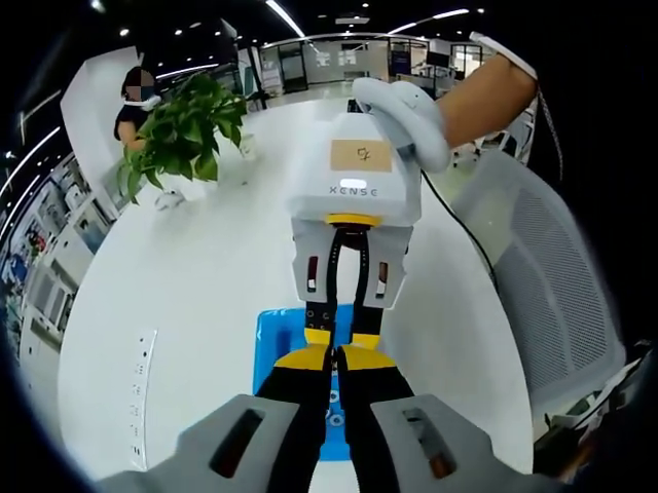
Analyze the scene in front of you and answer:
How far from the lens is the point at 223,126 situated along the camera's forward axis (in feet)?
1.359

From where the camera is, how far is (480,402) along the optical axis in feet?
0.554

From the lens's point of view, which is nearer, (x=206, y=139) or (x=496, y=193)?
(x=496, y=193)

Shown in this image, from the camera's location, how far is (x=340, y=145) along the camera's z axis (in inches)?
3.39

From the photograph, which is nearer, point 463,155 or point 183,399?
point 183,399

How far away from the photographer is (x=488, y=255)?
0.339 meters

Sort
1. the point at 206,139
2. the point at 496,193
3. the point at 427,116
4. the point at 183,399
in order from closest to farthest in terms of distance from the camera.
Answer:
the point at 427,116 → the point at 183,399 → the point at 496,193 → the point at 206,139

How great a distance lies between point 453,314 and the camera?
257 mm

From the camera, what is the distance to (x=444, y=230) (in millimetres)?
363

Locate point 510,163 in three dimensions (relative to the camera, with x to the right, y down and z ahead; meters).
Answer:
(0.316, -0.150, 0.272)

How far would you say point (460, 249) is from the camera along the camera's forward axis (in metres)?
0.330

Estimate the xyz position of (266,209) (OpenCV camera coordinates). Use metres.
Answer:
(-0.147, -0.084, 0.453)

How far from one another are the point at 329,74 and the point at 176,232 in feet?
20.908

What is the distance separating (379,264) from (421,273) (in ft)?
0.615

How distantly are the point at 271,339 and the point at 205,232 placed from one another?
12.53 inches

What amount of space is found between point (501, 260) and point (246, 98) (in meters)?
1.731

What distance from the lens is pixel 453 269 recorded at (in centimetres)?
30.5
